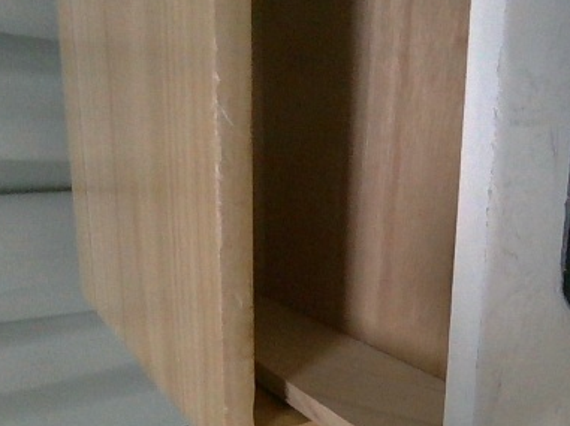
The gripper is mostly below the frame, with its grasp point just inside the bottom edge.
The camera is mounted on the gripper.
how much to move the arm left or right and up or down so it lines up with the drawer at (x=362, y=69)
Report lengths in metres. Just the number. Use signs: + is left and down. (0.009, -0.025)
How far forward along the gripper's axis does the drawer sit relative to the gripper's fingertips in metres? Just the number. 0.194
